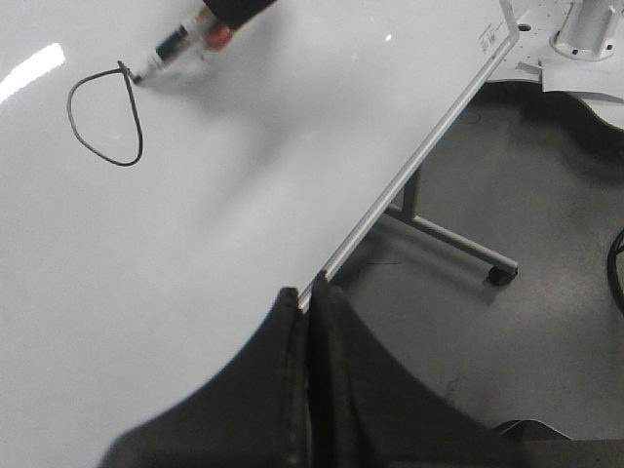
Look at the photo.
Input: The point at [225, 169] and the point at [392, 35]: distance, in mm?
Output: 249 mm.
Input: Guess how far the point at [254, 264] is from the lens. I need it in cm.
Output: 43.8 cm.
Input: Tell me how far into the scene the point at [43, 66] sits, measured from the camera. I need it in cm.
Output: 32.4 cm.
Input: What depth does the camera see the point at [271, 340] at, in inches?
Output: 3.8 in.
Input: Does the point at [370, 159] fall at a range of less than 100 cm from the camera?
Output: Yes.
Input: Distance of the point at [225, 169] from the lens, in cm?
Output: 41.5 cm.
